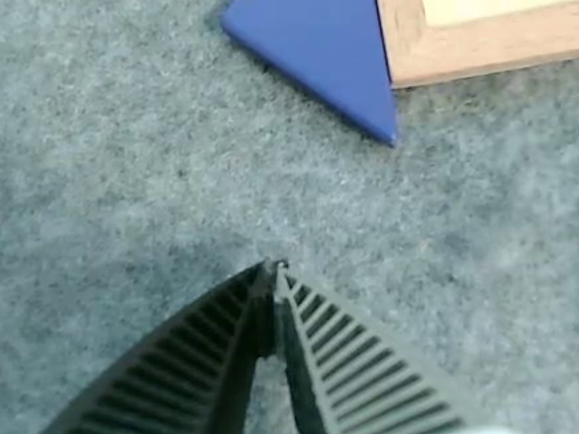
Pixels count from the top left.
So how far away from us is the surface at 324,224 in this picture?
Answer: roughly 133 millimetres
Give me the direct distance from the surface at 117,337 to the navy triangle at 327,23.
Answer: roughly 84 millimetres
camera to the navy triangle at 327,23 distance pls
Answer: roughly 125 millimetres
